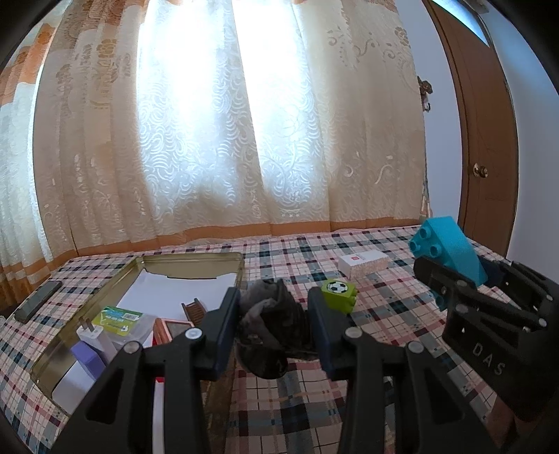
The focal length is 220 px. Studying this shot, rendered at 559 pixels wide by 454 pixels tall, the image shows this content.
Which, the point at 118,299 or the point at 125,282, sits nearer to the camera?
the point at 118,299

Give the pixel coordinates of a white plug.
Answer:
(93, 335)

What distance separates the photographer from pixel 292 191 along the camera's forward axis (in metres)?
0.477

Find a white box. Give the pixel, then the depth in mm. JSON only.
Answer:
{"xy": [363, 264], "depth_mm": 315}

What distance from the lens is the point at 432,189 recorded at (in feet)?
1.878

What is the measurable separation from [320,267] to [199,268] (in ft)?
0.680

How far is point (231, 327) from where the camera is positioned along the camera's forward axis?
8.7cm

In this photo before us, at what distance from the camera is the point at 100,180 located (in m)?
0.394

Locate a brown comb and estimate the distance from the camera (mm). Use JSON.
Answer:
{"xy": [194, 311], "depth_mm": 240}

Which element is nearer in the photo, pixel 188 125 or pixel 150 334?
pixel 150 334

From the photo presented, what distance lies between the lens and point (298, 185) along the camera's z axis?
0.471m

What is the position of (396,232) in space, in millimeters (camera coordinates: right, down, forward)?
(323, -16, 495)

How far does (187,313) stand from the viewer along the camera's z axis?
235mm

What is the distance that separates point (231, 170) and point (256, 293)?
392 mm

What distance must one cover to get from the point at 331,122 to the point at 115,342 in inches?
21.98

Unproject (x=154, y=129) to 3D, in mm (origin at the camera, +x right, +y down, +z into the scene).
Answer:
(-260, -241, 371)

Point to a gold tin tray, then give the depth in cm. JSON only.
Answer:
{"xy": [196, 260], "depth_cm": 33.3}

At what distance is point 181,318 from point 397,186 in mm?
573

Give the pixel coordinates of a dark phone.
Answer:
(37, 306)

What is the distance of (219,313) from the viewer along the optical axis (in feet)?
0.290

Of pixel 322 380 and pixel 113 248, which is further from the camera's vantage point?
pixel 113 248

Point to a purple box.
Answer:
[87,358]

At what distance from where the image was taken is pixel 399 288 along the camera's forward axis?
281mm
